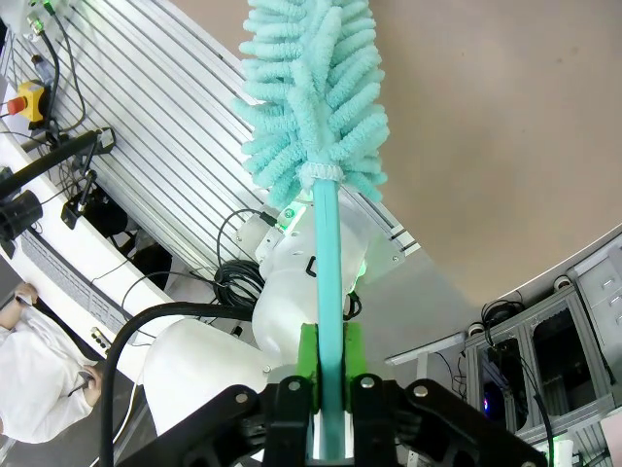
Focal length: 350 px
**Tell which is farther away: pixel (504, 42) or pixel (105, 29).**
pixel (105, 29)

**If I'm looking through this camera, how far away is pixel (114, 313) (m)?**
0.642 metres

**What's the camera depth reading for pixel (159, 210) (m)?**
0.614 metres

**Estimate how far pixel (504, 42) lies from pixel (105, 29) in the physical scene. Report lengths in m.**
0.552 metres

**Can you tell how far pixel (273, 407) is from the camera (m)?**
0.093 metres

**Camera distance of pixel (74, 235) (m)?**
0.589 metres

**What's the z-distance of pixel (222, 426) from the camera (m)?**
0.085 metres

